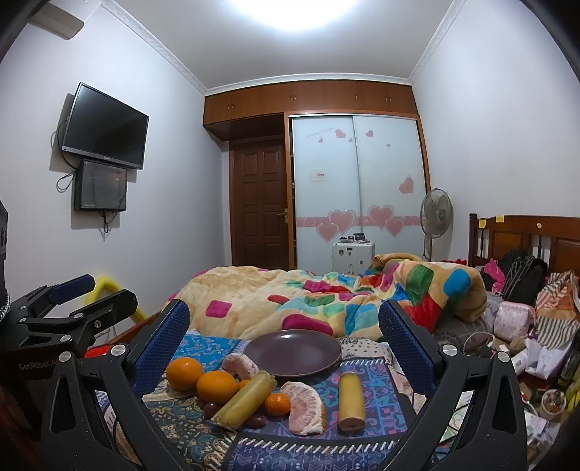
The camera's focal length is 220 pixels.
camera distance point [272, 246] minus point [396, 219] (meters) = 0.85
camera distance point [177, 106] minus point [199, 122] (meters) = -0.49
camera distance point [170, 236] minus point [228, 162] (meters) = -1.13
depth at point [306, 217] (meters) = 2.30
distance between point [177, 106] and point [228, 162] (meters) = 1.27
